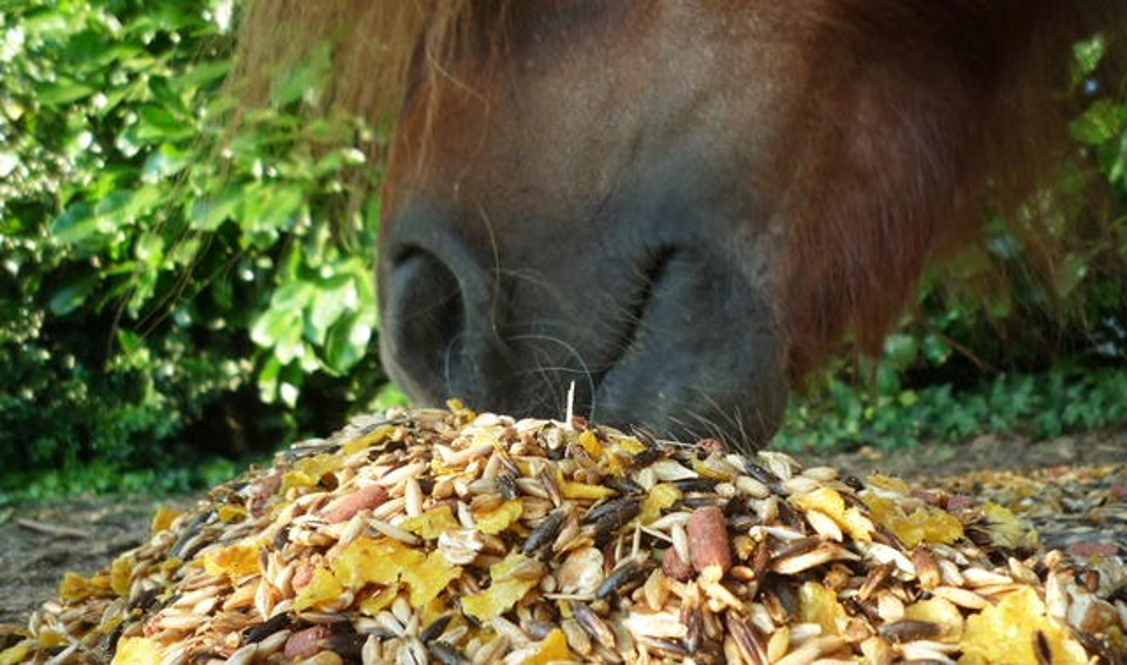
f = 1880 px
| farther item, point (x=969, y=32) vs the yellow corn flake near (x=914, y=523) | point (x=969, y=32) |
| farther item, point (x=444, y=548) vs point (x=768, y=169) | point (x=768, y=169) |
| point (x=492, y=465) range from camera (inches) | 14 |
| line length point (x=969, y=32) to the yellow corn flake near (x=914, y=523) (inches) | 6 |
| line length point (x=444, y=548) to point (x=492, y=465) (inches) | 1 |
